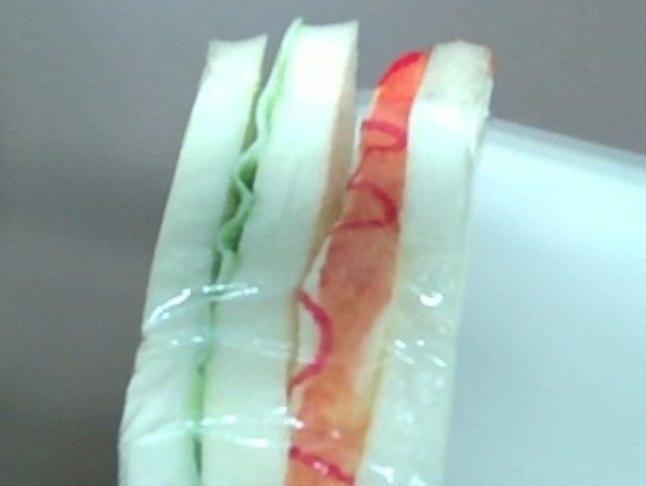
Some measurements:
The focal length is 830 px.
Point (180, 135) is less than 20 centimeters from camera, true? no
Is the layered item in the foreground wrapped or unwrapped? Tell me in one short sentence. It is wrapped in clear, shiny plastic film.
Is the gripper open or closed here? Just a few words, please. Can't tell, no gripper visible
What's the z-distance of point (544, 129) from the camera? 37.1 centimeters
Between the sandwich located at (306, 369) and point (319, 3), which is nearer the lens? the sandwich located at (306, 369)
Which of point (552, 311) or point (321, 80) is the shorter distance from the camera? point (321, 80)
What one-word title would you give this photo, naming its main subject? Sandwich
